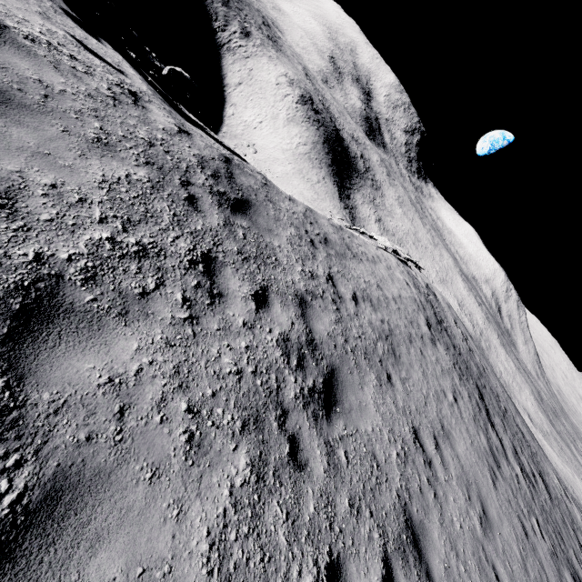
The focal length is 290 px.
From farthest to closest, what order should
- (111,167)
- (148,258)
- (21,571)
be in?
(111,167)
(148,258)
(21,571)

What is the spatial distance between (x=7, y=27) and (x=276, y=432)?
21.4 feet

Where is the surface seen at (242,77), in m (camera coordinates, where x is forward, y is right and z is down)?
(66.81, -11.17, -48.96)

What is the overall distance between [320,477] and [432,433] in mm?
4815

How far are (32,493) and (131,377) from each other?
970 mm

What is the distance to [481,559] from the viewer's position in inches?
223

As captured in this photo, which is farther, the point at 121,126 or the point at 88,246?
the point at 121,126

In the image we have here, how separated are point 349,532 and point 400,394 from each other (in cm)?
396

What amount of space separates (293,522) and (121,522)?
179 centimetres

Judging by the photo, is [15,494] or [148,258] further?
[148,258]

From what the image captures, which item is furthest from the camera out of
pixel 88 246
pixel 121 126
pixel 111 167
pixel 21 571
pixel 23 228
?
pixel 121 126

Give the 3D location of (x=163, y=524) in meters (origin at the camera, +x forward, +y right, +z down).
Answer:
(2.27, -0.99, 1.82)

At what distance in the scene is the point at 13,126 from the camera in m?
3.16

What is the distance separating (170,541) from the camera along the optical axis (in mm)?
2242

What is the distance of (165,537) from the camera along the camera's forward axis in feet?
7.31

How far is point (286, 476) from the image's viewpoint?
11.0 feet

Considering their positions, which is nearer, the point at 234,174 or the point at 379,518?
the point at 379,518

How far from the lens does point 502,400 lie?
18.3 meters

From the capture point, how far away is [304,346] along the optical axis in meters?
5.05

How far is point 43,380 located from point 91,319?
64 cm

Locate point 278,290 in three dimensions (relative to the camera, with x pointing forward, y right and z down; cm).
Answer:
(541, -23, -1)

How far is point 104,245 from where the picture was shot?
3199 mm

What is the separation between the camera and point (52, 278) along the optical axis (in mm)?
2619
